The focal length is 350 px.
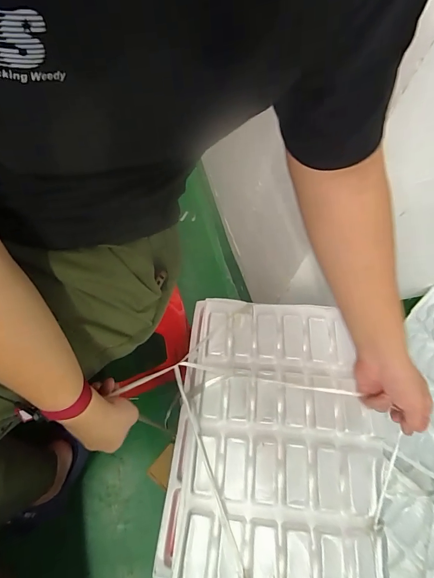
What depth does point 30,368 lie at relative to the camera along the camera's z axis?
0.997 feet

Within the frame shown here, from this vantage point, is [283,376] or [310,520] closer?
[310,520]

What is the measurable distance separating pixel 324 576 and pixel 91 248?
51.5cm

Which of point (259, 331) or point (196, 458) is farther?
point (259, 331)

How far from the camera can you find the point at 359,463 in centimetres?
54.8

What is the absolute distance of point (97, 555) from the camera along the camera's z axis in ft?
2.522

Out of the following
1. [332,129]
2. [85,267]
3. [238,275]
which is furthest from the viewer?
[238,275]

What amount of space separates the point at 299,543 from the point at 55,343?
0.419 metres

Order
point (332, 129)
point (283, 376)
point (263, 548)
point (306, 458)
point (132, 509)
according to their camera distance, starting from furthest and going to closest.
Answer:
1. point (132, 509)
2. point (283, 376)
3. point (306, 458)
4. point (263, 548)
5. point (332, 129)

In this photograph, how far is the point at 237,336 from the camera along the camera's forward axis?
2.081 ft

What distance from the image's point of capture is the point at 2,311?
0.277 m

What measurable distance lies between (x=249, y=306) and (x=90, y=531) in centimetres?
65.1

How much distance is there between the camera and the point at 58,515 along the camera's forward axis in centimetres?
105.8

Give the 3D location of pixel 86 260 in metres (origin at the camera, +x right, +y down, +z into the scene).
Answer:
(-0.150, -0.032, 0.392)

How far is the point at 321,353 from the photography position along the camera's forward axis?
616mm

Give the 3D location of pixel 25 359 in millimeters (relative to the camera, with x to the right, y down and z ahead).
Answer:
(-171, 63, 298)

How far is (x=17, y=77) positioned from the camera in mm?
190

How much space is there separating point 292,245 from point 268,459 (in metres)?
0.393

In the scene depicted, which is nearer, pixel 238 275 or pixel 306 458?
pixel 306 458

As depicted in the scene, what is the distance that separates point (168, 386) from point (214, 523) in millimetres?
542

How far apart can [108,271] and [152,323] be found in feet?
0.373

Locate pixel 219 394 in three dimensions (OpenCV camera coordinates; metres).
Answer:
(0.002, 0.178, 0.587)

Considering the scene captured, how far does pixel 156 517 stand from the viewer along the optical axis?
833 millimetres
